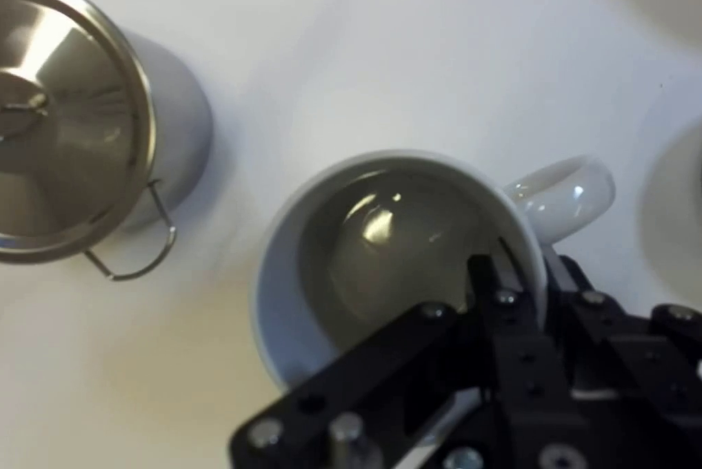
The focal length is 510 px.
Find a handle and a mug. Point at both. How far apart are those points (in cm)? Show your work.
Handle: pixel (136, 274), depth ≈ 25.4 cm
Mug: pixel (378, 231), depth ≈ 21.1 cm
Offset across the image ≈ 12.7 cm
Depth offset = 25.4 − 21.1 = 4.3 cm
Straight-line distance = √(offset across the image² + depth offset²) = √(12.7² + 4.3²) = 13.4 cm
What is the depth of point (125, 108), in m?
0.181
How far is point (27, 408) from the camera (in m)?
0.265
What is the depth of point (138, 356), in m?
0.261
